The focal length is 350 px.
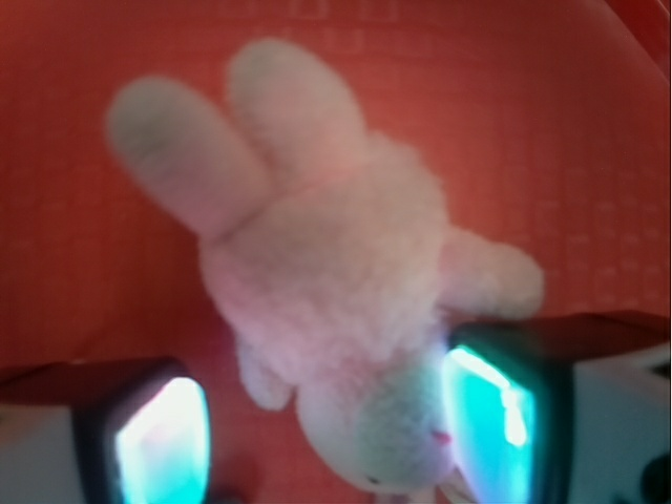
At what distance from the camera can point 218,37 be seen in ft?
0.248

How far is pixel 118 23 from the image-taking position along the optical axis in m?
0.074

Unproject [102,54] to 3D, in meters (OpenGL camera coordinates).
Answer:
(-0.050, 0.047, -0.075)

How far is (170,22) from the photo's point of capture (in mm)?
75

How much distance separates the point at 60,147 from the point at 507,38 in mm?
105

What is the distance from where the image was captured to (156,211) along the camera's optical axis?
77 millimetres

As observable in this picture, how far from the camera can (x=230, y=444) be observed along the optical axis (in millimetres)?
76

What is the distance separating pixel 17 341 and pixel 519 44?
13.6cm

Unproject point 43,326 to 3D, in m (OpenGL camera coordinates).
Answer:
(-0.065, -0.016, -0.077)

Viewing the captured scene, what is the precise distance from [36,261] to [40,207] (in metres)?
0.013

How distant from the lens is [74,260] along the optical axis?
77 millimetres

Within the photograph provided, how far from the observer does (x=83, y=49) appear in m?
0.074

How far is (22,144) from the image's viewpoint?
75mm

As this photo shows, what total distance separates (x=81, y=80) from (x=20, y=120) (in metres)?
0.018

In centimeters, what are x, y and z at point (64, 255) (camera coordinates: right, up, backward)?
(-5.9, 0.0, -7.7)

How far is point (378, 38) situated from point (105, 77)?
6.2cm

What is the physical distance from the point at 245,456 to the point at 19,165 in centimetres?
8.5

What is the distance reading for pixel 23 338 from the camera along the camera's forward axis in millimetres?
77
